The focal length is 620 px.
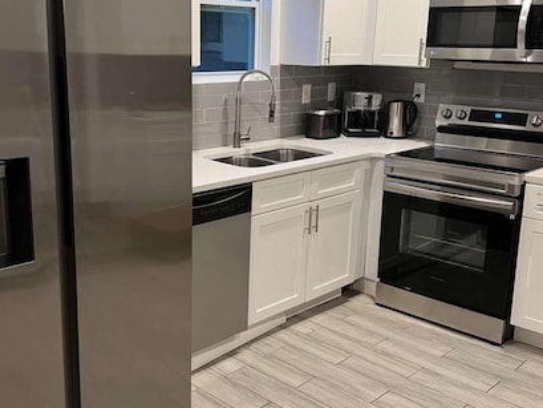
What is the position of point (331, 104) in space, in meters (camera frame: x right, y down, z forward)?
(0.42, -0.71, 4.47)

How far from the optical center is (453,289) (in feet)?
11.4

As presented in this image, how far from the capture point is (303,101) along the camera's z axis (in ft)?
13.8

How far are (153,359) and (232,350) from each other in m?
0.99

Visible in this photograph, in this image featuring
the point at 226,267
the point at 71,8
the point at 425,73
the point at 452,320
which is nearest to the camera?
the point at 71,8

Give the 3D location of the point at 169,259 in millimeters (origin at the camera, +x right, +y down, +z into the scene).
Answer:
(-368, 200, 2239)

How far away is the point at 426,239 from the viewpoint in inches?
140

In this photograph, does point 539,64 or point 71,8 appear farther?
point 539,64

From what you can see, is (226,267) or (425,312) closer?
(226,267)

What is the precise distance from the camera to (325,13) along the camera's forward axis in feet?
12.3

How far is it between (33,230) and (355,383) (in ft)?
5.75

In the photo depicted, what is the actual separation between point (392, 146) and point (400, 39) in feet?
2.22

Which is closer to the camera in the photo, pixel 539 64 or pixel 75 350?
pixel 75 350

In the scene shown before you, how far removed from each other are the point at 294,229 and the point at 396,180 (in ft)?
2.38

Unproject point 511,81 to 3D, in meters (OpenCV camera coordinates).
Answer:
(1.46, -0.74, 3.84)

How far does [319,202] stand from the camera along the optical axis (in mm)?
3424

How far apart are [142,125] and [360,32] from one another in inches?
93.7

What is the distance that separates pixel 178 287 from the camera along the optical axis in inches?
90.7

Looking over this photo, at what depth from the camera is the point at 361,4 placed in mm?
3972

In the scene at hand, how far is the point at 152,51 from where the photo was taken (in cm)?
201

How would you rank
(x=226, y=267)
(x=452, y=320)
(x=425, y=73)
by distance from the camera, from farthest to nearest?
1. (x=425, y=73)
2. (x=452, y=320)
3. (x=226, y=267)

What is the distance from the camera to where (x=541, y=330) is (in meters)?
3.26

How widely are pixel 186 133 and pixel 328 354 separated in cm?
157
